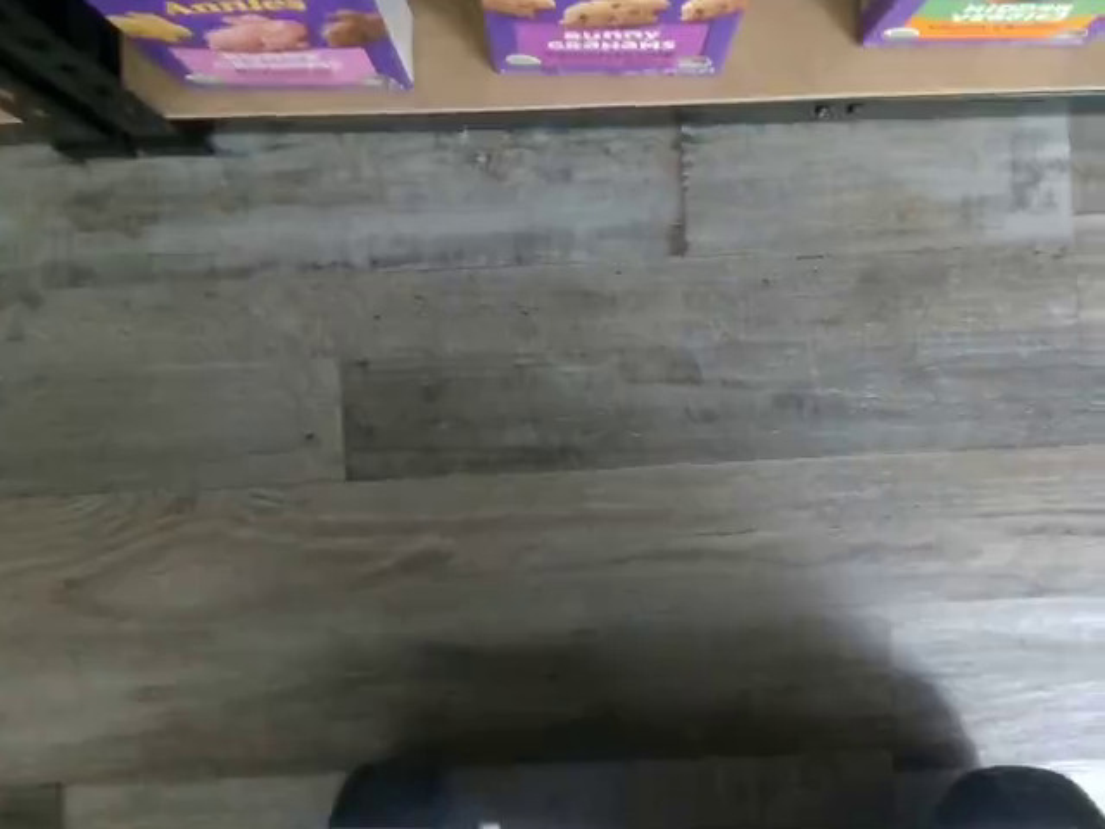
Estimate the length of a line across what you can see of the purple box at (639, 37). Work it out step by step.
True size ≈ 13.6 cm
Opposite edges: (489, 37), (732, 37)
Apparent size = 732 - 489 = 243 px
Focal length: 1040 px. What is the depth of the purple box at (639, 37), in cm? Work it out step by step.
Distance from the camera = focal length · true size / apparent size = 1040 · 13.6 / 243 = 58.2 cm
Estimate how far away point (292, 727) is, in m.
0.712
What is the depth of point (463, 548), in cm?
71.1
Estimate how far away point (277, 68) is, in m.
0.595
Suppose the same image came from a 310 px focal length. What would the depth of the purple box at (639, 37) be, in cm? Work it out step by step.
Distance from the camera = focal length · true size / apparent size = 310 · 13.6 / 243 = 17.3 cm
